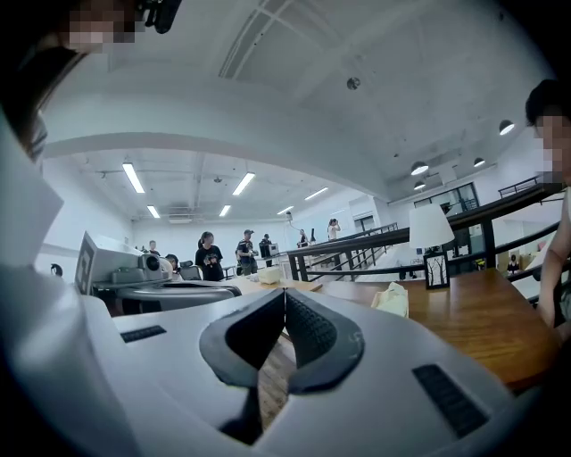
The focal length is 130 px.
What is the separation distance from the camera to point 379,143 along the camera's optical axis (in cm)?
297.8

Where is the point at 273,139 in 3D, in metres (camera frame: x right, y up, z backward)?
(-0.171, 1.158, -1.664)

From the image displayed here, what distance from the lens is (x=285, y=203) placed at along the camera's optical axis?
6.09m

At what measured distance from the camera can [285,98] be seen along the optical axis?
185.3 centimetres

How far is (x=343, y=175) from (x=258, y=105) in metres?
2.01

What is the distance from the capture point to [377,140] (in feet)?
9.51

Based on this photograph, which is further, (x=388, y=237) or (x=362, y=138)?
(x=362, y=138)

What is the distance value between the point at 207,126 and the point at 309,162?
1491 mm

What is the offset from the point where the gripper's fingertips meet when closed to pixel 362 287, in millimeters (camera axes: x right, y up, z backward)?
(446, -310, -564)

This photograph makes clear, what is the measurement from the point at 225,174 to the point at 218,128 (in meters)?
2.89

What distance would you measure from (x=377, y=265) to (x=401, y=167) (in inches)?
153.96

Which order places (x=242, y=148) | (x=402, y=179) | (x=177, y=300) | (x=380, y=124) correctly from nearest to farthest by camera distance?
(x=177, y=300) < (x=242, y=148) < (x=380, y=124) < (x=402, y=179)

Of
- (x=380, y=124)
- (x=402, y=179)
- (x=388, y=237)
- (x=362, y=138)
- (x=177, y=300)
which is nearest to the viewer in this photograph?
(x=177, y=300)

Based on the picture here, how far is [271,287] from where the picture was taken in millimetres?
1019

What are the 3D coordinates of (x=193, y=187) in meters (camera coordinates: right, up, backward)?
(-3.060, 1.206, -3.865)

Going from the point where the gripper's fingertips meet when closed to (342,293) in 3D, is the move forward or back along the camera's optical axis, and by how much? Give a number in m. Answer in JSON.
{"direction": "forward", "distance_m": 0.579}

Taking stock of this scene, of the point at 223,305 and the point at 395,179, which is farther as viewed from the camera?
the point at 395,179

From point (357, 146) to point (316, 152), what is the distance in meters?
1.95

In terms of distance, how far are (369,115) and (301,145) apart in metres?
1.99

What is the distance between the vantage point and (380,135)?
8.925ft

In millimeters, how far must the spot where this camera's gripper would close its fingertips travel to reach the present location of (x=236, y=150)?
1660

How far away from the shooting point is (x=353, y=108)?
2088 millimetres

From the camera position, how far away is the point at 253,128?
4.921 feet

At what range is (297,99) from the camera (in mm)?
1908

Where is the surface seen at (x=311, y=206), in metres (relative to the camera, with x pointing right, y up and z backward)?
(1.159, 0.800, -5.948)

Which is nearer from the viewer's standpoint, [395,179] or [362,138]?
[362,138]

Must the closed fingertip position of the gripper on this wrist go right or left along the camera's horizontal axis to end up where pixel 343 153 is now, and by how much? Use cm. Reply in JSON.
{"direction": "right", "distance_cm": 134.8}
